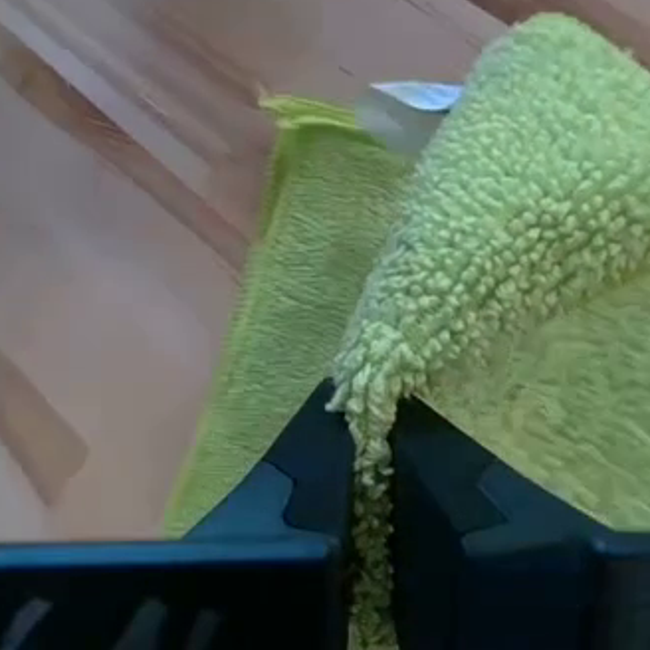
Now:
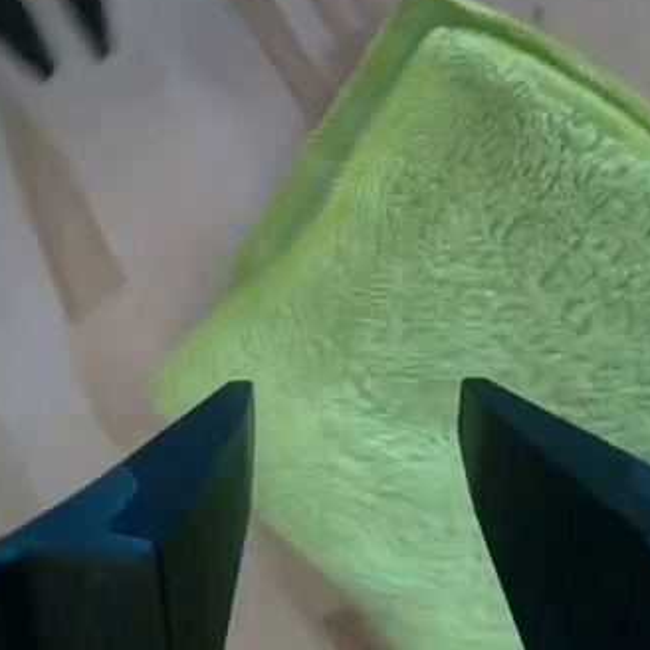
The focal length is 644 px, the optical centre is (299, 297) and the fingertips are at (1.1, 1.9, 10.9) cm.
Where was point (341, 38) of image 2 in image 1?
[214, 162]
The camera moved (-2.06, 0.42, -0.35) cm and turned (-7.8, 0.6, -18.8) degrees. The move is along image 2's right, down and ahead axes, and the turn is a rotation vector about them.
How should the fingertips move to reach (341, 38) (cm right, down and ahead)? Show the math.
Same point in image 1: (214, 162)
Lens distortion: small
With the camera's turn undone = (214, 162) rotated by (7.8, -0.6, 18.8) degrees = (268, 46)
Parallax in x = 268 − 341 = -73 px
Pixels from centre = 268 − 299 = -31 px
Depth = (focal length × move right − pixels from centre × move ahead) ÷ parallax = (644 × (-2.06) − (-31) × (-0.35)) ÷ (-73) = (-1326.64 − 10.85) ÷ (-73) = -1337.49 ÷ (-73) = 18.3 cm
Right of the camera = (x − centre x) × depth ÷ focal length = (341 − 299) × 18.3 ÷ 644 = 1.2 cm
Down from the camera = (y − centre y) × depth ÷ focal length = (38 − 297) × 18.3 ÷ 644 = -7.4 cm
Offset = (right, down, depth) − fingertips = (1.2, -7.4, 18.3) − (1.1, 1.9, 10.9) = (0.1, -9.3, 7.4) cm
Would the fingertips close on that exact spot? no
